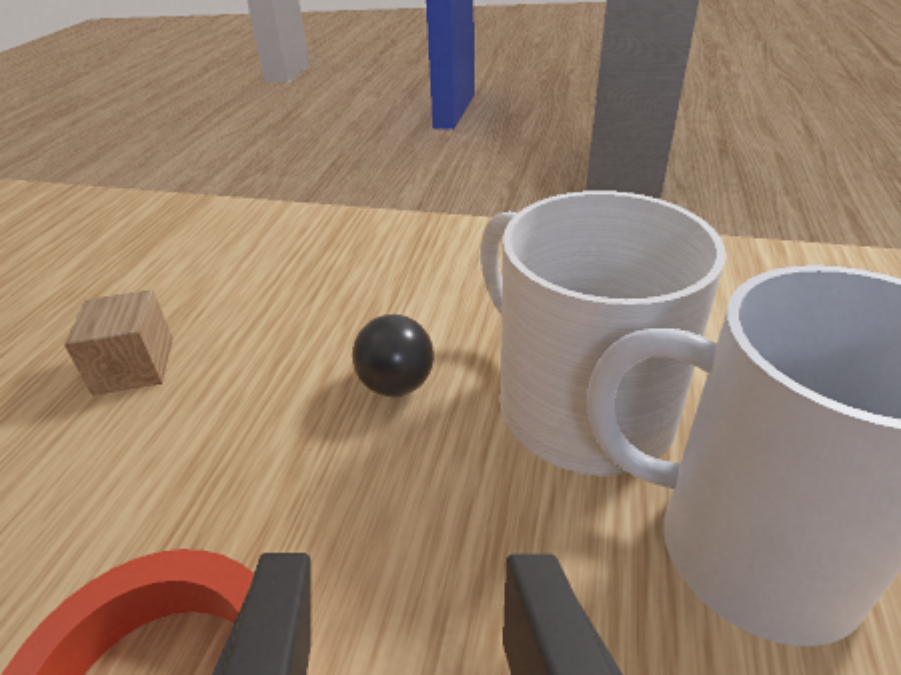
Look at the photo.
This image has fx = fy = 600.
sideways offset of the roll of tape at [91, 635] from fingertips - 11 cm to the left
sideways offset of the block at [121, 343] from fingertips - 14 cm to the left
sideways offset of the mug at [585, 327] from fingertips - 7 cm to the right
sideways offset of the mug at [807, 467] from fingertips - 11 cm to the right
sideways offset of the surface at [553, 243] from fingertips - 8 cm to the right
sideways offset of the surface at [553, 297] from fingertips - 6 cm to the right
